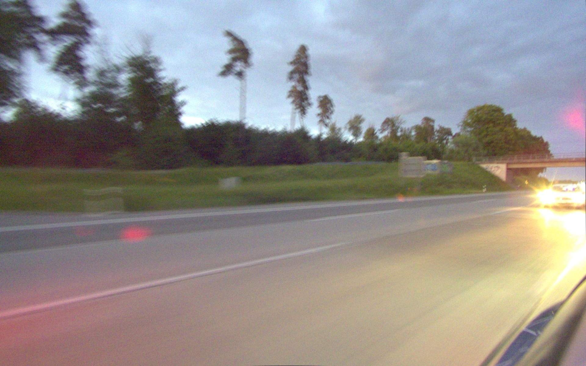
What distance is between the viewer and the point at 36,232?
8.68 m

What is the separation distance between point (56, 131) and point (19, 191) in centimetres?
3797

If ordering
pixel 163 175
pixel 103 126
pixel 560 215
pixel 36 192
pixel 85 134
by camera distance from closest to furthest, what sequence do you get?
pixel 560 215, pixel 36 192, pixel 163 175, pixel 85 134, pixel 103 126

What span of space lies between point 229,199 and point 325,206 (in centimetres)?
586

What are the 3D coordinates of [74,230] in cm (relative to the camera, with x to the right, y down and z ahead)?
(-646, 148, 914)

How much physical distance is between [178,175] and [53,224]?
2485cm

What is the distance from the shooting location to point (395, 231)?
358 inches

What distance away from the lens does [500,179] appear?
6494cm

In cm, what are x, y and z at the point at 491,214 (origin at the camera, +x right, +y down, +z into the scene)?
(931, 154, 1396)

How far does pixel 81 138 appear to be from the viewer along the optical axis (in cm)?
4995

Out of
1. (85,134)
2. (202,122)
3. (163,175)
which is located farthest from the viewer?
(202,122)

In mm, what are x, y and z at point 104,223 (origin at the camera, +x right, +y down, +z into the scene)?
(-6497, 1476, 10669)

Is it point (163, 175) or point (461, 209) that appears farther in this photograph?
point (163, 175)

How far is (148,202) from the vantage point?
16.5m

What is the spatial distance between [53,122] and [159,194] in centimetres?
3951

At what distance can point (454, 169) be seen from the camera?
211 ft

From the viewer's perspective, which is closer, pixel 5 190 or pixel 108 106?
pixel 5 190

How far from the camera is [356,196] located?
2614cm

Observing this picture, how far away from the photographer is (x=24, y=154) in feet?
144

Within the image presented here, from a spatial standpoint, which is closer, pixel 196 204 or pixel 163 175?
pixel 196 204

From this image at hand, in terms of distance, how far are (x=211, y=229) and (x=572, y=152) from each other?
251ft

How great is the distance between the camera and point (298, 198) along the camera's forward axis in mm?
23992

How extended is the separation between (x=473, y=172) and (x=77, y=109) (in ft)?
236
